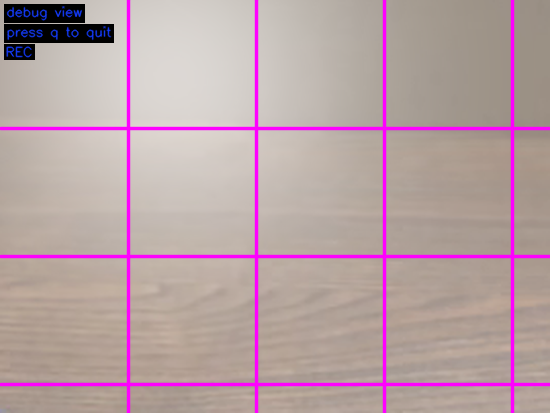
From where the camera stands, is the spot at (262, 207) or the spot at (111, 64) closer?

When the spot at (262, 207) and the spot at (111, 64) are compared by distance to the camera, the closer is the spot at (262, 207).

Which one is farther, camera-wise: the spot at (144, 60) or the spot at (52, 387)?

Of the pair the spot at (144, 60) and the spot at (52, 387), the one farther out is the spot at (144, 60).

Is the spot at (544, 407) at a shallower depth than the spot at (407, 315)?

yes

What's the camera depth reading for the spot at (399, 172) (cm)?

The estimated depth of the spot at (399, 172) from the camera is 53.6cm.

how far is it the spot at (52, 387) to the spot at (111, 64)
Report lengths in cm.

The spot at (52, 387) and the spot at (111, 64) are 33.9cm apart.

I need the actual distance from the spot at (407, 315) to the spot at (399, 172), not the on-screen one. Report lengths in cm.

From the spot at (407, 315) to the spot at (399, 172) it is 18.4cm.

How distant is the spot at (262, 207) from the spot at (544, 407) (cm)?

The segment joining the spot at (544, 407) and the spot at (262, 207) has a length of 24.3cm.

